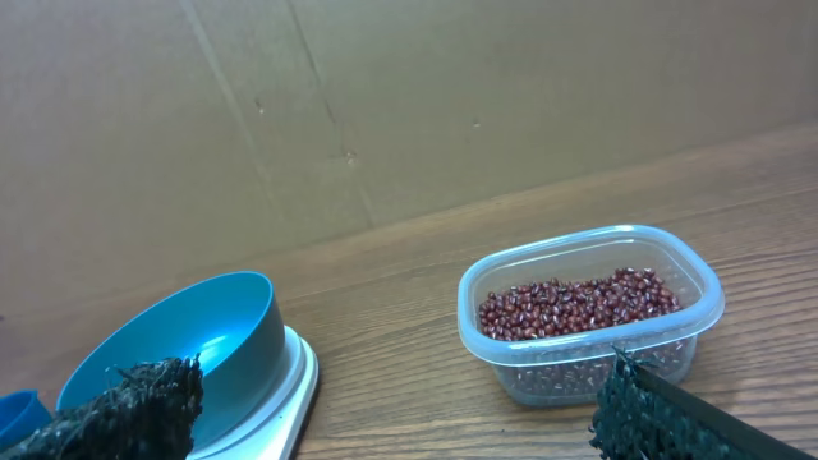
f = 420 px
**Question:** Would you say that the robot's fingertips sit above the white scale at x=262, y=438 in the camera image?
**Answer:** Yes.

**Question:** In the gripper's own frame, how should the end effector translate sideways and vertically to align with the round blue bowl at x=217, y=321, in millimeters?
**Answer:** In gripper coordinates, pointing the fingers straight at the round blue bowl at x=217, y=321 calls for a shift of 186 millimeters to the left and 180 millimeters down.

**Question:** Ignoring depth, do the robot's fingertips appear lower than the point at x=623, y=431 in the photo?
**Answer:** No.

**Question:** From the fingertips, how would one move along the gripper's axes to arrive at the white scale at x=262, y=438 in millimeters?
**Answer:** To get to the white scale at x=262, y=438: 109 millimeters to the left, 203 millimeters down and 145 millimeters forward.

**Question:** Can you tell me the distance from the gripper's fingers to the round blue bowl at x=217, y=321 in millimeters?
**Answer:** That's about 365 millimeters.

